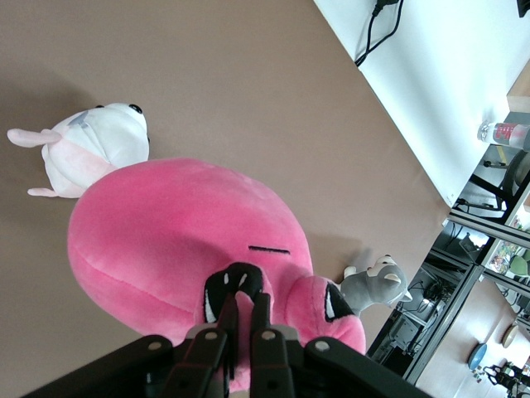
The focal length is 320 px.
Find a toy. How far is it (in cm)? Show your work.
Pixel: (182, 240)
Endpoints: (67, 246), (311, 258)
Span in the image = √((311 - 67)² + (258 - 246)²) = 244 px
Real span ≈ 15.2 cm
Depth = focal length × real span / span in the image = 320 × 15.2 / 244 = 19.9 cm
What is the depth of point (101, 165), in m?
0.340
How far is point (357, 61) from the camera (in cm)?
70.8
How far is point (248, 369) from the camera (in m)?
0.126
